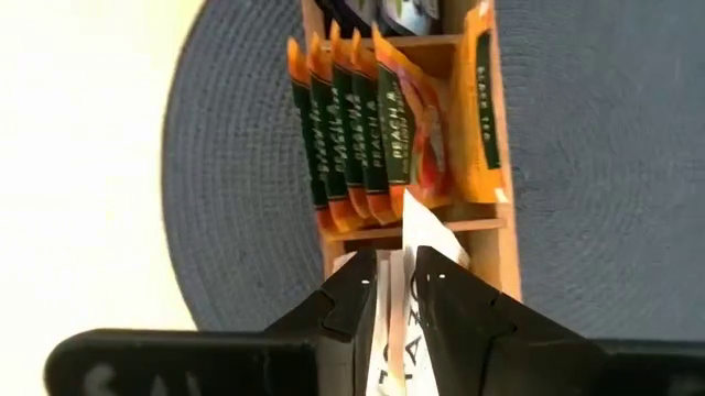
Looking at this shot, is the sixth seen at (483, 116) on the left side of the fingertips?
No
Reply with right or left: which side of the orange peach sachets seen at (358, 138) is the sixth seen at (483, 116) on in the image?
Right
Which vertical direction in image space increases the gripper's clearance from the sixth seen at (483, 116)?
Down
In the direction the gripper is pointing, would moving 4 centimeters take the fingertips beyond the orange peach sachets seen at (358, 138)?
Yes
